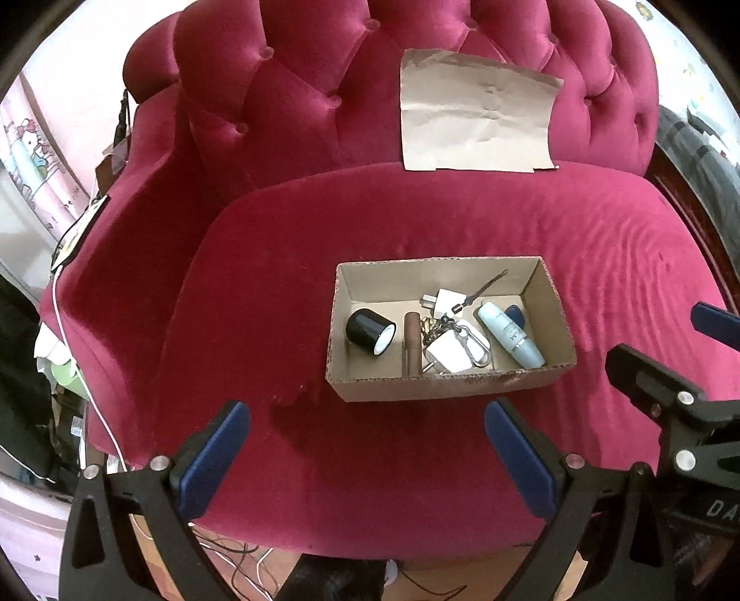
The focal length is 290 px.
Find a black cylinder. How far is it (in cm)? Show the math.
Position in the image: (367, 331)
Opposite edges: (360, 347), (379, 314)
Apparent span = sqrt((379 - 360)**2 + (347 - 314)**2) = 38 px
Real span ~ 3.7 cm
Distance from the camera = focal length * real span / apparent span = 290 * 3.7 / 38 = 28.2 cm
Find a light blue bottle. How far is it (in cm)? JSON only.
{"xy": [509, 333], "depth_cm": 25.7}
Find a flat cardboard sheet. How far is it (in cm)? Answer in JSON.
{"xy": [477, 125], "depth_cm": 40.3}
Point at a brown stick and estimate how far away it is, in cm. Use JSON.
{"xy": [412, 342], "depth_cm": 28.3}
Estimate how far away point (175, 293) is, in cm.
38.5
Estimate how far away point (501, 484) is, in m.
0.217
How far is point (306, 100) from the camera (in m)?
0.388
